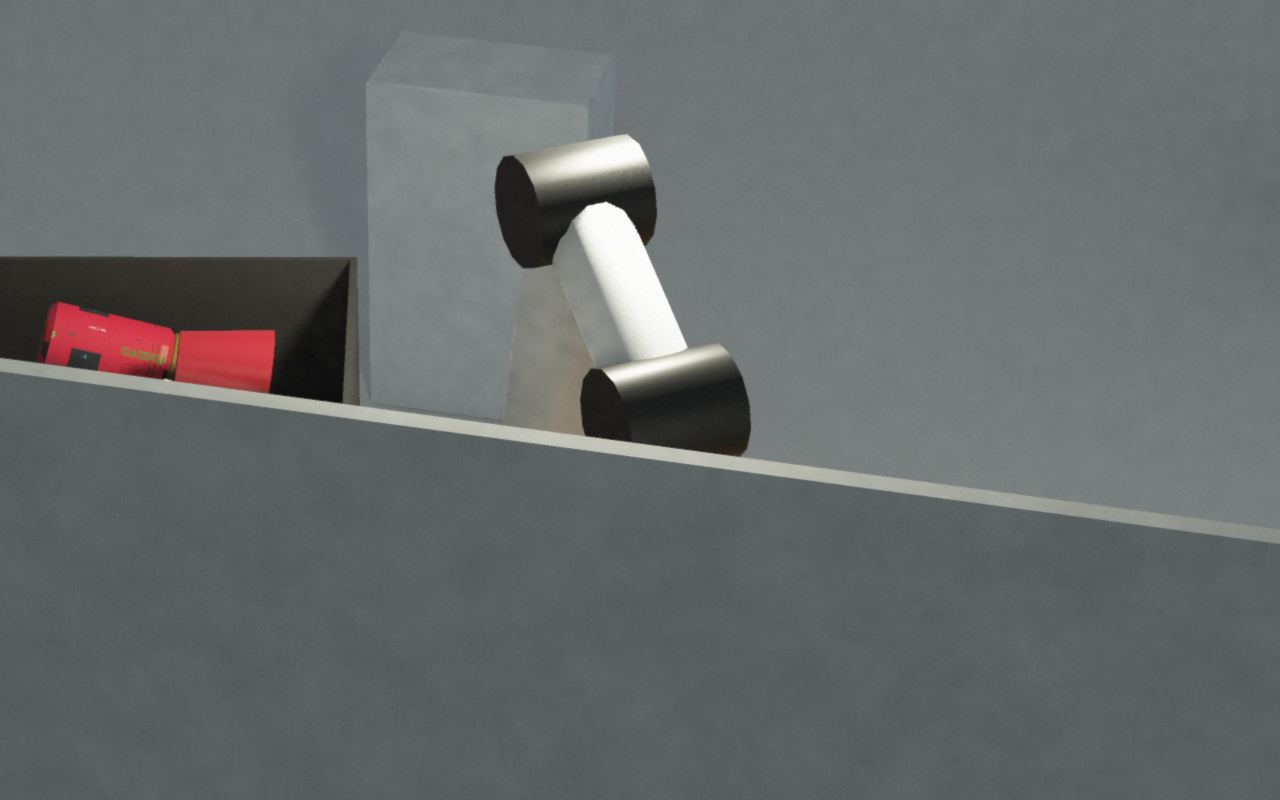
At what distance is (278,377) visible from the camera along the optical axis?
3250 millimetres

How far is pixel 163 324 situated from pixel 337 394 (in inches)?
8.18

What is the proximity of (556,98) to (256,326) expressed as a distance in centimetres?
161.0

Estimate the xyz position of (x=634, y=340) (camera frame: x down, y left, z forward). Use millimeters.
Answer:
(-52, 5, 2588)

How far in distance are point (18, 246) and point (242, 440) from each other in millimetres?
3356

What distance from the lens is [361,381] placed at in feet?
16.922

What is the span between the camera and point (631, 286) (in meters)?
2.616

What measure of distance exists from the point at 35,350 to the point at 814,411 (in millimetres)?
2138

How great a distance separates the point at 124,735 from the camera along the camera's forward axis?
250.1 centimetres

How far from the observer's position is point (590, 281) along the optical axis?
262.5cm

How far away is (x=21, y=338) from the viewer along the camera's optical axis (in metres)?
3.205

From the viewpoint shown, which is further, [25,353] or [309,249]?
[309,249]

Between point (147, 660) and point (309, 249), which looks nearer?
point (147, 660)

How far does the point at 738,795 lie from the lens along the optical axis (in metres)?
2.400

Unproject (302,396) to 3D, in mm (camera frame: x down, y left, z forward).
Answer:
(-4, 376, 3264)

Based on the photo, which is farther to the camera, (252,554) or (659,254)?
(659,254)

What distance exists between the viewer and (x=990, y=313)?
545.0 centimetres
